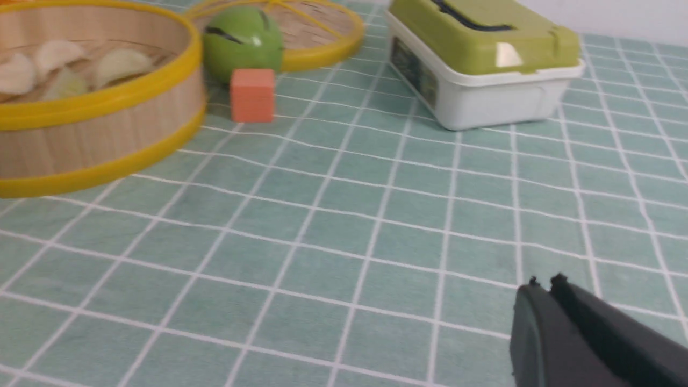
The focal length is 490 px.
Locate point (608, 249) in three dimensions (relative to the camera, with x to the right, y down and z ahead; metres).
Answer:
(0.174, 0.032, 0.336)

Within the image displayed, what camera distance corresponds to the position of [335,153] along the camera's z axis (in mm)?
409

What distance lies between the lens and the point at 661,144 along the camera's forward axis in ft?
1.497

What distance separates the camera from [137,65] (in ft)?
1.309

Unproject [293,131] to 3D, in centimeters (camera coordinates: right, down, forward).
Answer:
(-5.4, -6.3, 43.2)

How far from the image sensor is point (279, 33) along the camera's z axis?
0.467m

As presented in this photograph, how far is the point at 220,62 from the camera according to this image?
450 mm

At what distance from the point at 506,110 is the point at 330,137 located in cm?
16.3

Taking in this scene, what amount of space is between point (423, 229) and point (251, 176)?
0.138m

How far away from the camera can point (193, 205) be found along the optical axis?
344 mm

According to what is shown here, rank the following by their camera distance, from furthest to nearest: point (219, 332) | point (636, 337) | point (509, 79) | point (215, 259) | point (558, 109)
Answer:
point (558, 109) → point (509, 79) → point (215, 259) → point (219, 332) → point (636, 337)

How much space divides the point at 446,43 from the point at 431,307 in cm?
24.8

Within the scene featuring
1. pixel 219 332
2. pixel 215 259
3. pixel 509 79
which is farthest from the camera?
pixel 509 79

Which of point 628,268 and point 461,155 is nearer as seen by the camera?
point 628,268

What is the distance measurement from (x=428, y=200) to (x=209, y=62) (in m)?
0.248

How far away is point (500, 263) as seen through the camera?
31.8 cm

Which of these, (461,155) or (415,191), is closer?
(415,191)

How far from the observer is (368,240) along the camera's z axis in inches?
12.85

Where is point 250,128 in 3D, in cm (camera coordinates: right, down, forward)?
(-9.2, -6.6, 43.0)

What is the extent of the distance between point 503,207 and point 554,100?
153 millimetres

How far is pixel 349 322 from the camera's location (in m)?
0.273

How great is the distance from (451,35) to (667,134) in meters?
0.238
